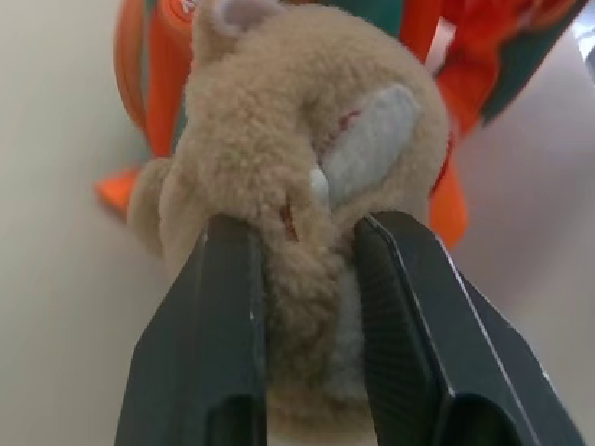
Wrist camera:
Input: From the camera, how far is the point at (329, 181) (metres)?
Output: 0.090 m.
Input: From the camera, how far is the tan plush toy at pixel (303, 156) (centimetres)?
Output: 8.8 cm.
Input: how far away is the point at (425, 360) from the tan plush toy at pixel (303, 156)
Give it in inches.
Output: 1.4 in.
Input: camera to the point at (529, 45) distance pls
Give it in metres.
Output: 0.261 m.
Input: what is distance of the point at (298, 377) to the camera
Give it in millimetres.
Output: 83 mm.
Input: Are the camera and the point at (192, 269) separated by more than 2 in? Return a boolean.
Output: True
